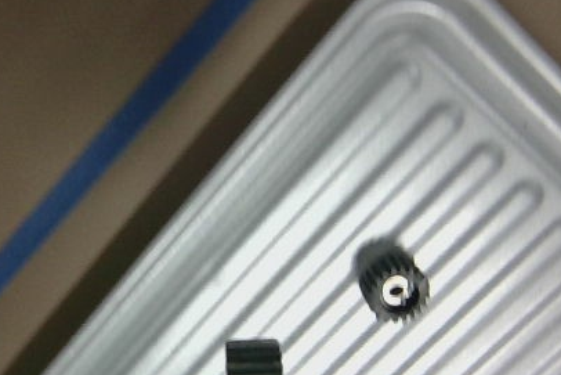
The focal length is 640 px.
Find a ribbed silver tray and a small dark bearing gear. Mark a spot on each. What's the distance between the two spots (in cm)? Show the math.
Ribbed silver tray: at (427, 129), depth ≈ 22.4 cm
Small dark bearing gear: at (393, 287), depth ≈ 24.0 cm
Difference in the image plane ≈ 5.8 cm
Depth difference = 24.0 - 22.4 = 1.6 cm
Straight-line distance = sqrt(difference in the image plane^2 + depth difference^2) = sqrt(5.8^2 + 1.6^2) = 6.0 cm
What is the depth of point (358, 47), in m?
0.217
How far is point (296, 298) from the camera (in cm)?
24.3
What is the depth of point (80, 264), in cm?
24.3
